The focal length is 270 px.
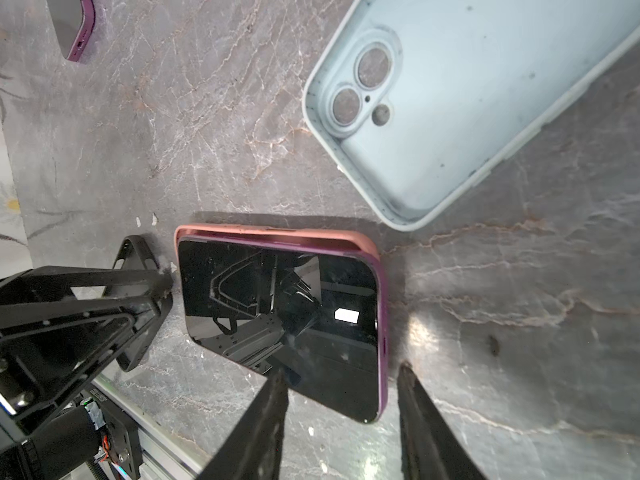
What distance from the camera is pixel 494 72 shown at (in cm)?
8.2

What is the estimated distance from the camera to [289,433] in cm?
18.0

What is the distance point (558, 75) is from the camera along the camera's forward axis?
0.073 m

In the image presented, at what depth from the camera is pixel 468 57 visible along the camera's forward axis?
0.281 feet

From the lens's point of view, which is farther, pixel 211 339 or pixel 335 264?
pixel 211 339

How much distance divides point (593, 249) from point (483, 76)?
0.061 meters

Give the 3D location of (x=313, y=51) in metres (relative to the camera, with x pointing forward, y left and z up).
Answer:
(0.122, 0.003, 0.081)

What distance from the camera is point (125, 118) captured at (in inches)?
9.34

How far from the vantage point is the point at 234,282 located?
158mm

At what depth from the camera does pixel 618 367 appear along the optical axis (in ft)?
0.258

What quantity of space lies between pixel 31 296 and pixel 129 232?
0.088 meters

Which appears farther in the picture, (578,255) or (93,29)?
(93,29)

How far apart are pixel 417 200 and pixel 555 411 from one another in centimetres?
8.4

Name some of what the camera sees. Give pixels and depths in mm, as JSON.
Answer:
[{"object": "empty light blue case", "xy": [465, 105], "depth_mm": 89}]

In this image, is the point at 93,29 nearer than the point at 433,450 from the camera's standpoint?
No

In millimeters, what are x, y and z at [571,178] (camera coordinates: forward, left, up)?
(77, -77, 18)

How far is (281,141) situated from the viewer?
14.2 cm

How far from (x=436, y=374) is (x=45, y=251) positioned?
1.964 feet
